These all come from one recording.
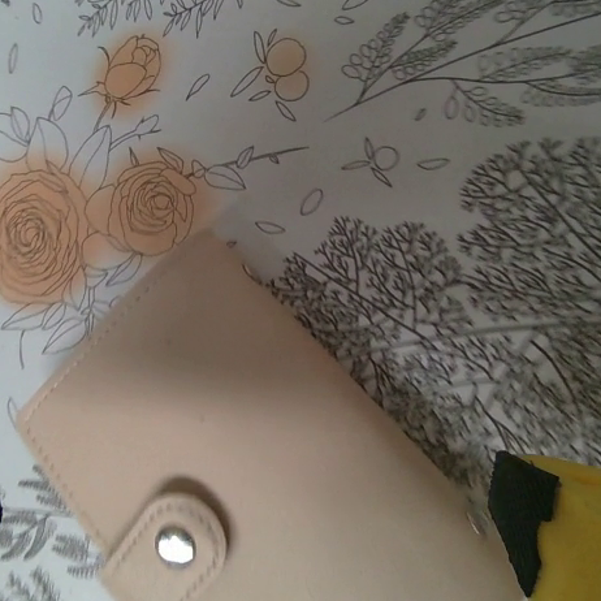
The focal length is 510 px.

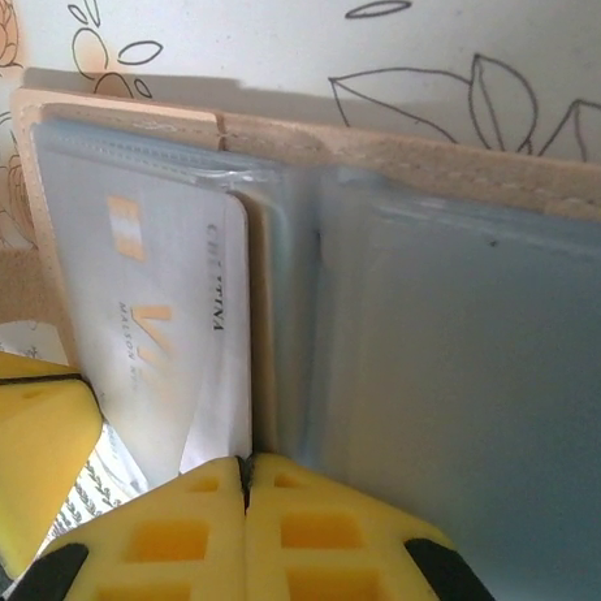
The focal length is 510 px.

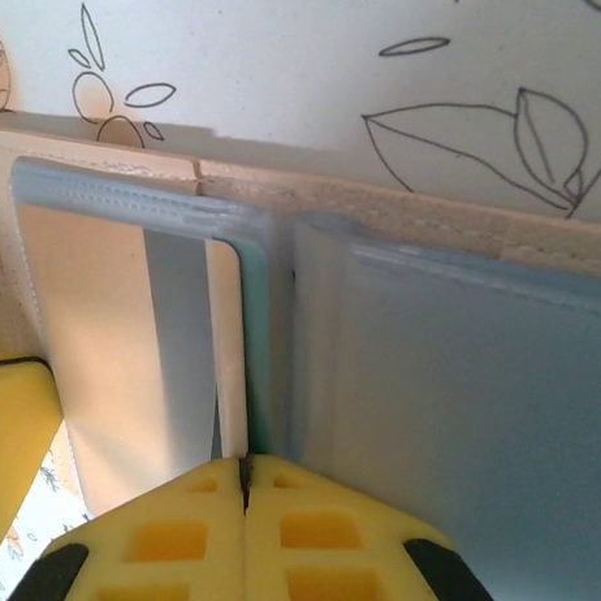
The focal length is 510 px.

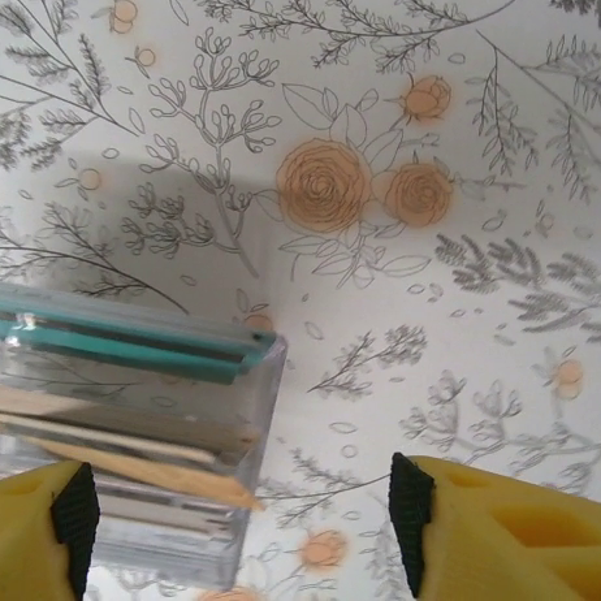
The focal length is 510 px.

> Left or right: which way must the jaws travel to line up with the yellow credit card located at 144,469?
left
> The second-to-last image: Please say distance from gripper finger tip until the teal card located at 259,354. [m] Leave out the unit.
0.028
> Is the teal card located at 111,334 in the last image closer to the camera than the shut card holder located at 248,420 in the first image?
no
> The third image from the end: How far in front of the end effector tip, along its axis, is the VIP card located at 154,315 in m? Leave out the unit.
0.016
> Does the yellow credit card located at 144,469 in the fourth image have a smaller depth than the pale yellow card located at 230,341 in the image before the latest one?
no
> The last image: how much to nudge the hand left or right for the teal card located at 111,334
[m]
left by 0.037
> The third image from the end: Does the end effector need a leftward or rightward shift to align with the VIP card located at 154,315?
left
